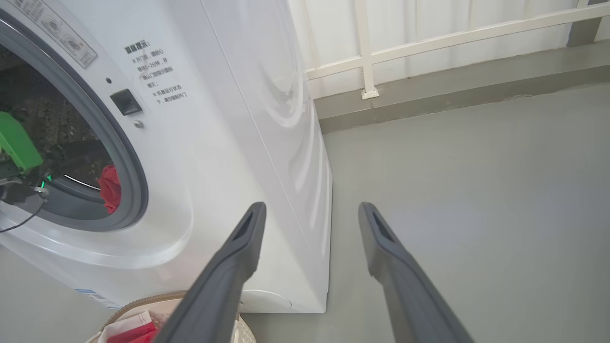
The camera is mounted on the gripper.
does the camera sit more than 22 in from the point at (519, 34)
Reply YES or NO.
YES
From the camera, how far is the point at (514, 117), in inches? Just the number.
29.7
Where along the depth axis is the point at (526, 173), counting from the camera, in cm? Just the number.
56.4
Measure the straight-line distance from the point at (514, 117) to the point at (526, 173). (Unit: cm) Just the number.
30.3
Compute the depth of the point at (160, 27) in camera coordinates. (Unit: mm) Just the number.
151
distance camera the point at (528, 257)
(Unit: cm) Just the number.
41.5
